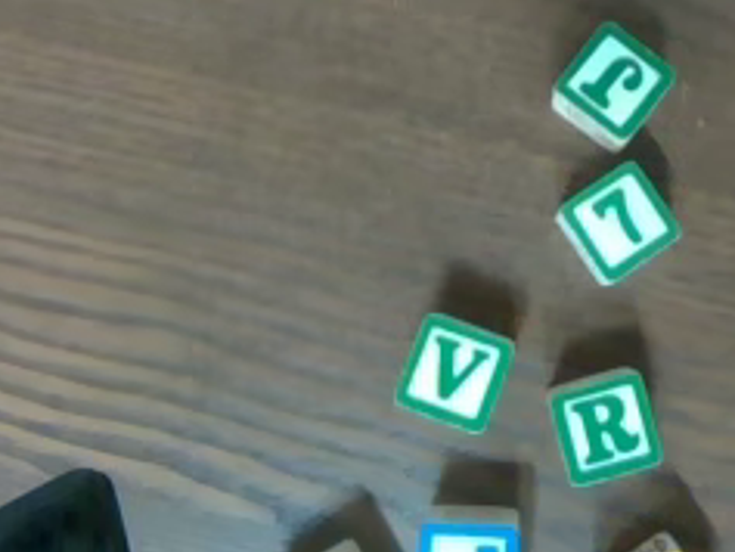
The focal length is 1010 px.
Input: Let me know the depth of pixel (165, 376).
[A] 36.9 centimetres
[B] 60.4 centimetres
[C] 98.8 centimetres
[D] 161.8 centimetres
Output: [A]
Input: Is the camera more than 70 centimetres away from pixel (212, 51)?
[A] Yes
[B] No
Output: [B]
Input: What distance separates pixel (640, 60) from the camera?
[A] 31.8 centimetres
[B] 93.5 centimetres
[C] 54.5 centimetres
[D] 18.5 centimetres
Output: [A]
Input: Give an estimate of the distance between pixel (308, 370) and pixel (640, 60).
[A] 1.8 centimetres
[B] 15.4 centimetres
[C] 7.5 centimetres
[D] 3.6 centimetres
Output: [B]
